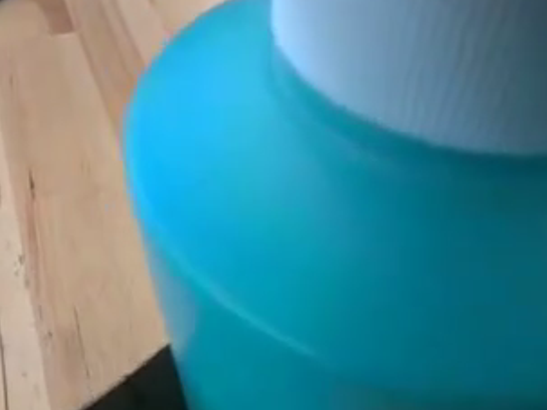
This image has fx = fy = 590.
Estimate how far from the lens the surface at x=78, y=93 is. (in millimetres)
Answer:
273 millimetres
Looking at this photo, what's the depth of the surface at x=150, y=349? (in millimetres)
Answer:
182 millimetres
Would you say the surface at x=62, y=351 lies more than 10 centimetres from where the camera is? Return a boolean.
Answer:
true
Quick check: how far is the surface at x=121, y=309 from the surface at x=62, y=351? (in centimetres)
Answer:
2.2 centimetres
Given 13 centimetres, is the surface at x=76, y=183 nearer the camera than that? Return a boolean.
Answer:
false
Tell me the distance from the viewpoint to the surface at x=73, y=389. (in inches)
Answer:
6.8 inches
